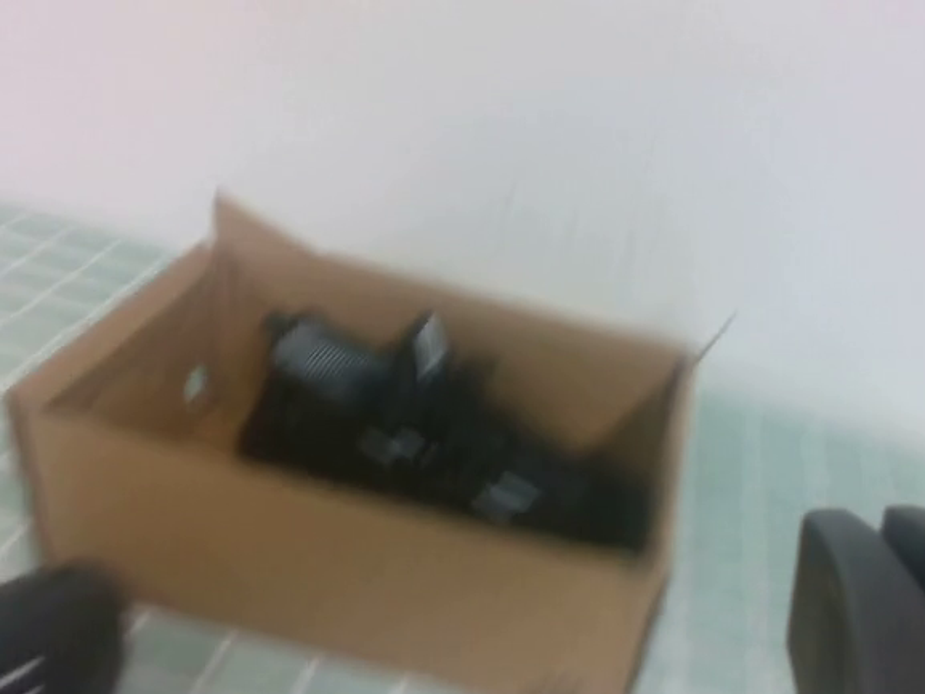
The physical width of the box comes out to 0.32 metres.
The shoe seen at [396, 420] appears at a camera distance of 0.57 metres.
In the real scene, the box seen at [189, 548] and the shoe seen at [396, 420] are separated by 0.14 metres, point to point.
